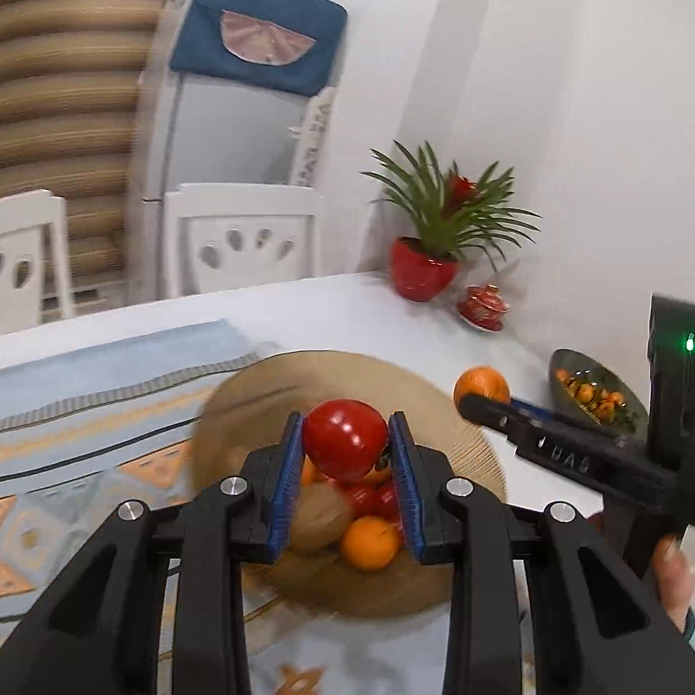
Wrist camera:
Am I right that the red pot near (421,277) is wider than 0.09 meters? Yep
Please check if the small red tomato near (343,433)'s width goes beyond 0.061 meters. Nope
